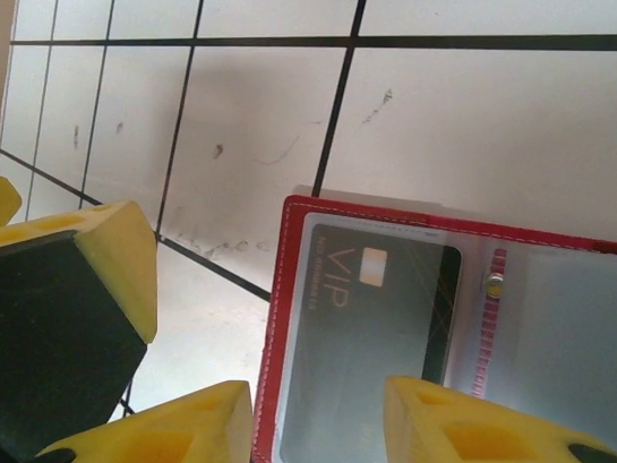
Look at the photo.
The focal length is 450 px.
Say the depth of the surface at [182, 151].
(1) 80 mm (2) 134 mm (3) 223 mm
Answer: 3
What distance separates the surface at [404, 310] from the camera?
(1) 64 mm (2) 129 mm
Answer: 2
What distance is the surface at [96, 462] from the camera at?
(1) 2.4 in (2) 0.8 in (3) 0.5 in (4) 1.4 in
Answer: 1
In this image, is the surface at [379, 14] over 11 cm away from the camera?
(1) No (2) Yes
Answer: 2
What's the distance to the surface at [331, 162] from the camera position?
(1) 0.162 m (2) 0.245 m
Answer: 1
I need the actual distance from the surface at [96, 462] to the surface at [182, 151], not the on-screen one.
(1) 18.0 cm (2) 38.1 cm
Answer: 1
